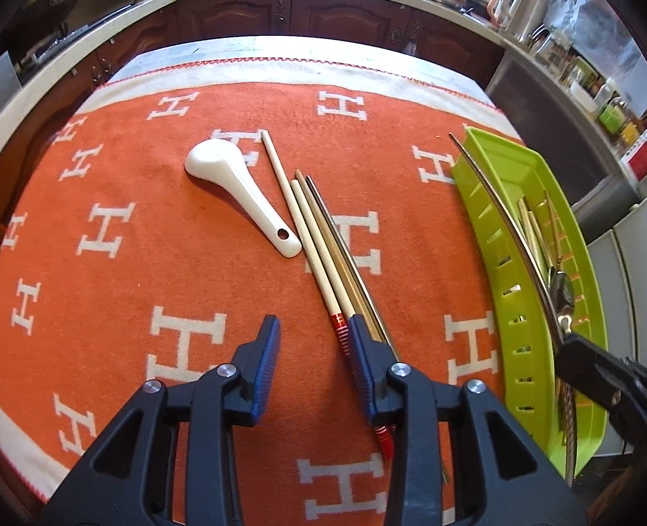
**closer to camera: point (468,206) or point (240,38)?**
point (468,206)

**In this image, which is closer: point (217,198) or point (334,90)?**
point (217,198)

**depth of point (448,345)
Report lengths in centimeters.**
14.0

